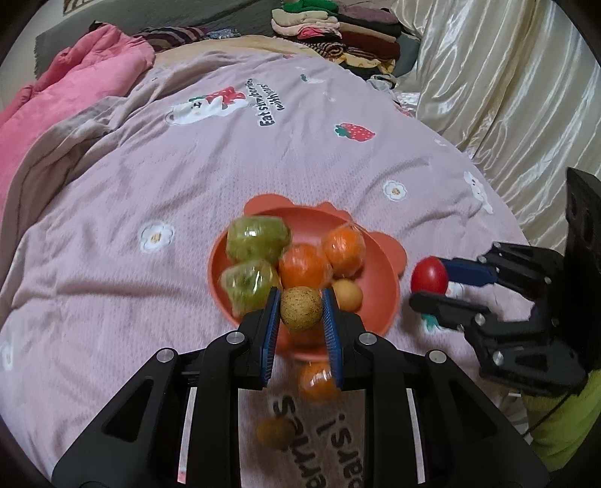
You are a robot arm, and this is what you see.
Q1. Depth to the small yellow fruit @ <348, 295>, please. Answer in a sentence.
A1. From the viewpoint of this photo, the small yellow fruit @ <348, 295> is 16.9 centimetres away.

Q2. 24 centimetres — is the small brown fruit @ <301, 309> closer than that to the camera? Return a boolean.
A2. True

Q3. Which sits further from the lens, pixel <387, 191> or the bed @ <113, 225>? Answer in a sentence.
A3. As for the bed @ <113, 225> and pixel <387, 191>, the farther away is pixel <387, 191>.

Q4. How far is pixel <488, 228> from where the picture was taken? Answer in a sentence.
A4. The camera depth at pixel <488, 228> is 28.6 centimetres.

Q5. what depth is the plate @ <391, 297> at
Answer in a sentence.
A5. The plate @ <391, 297> is at a depth of 17.1 centimetres.

Q6. What depth does the camera see pixel <471, 218> at? Answer in a sentence.
A6. Measured from the camera, pixel <471, 218> is 28.6 centimetres away.

Q7. Pixel <246, 123> and pixel <354, 336>: which one is nearer to the camera? Answer in a sentence.
A7. When pixel <246, 123> and pixel <354, 336> are compared by distance to the camera, the closer is pixel <354, 336>.

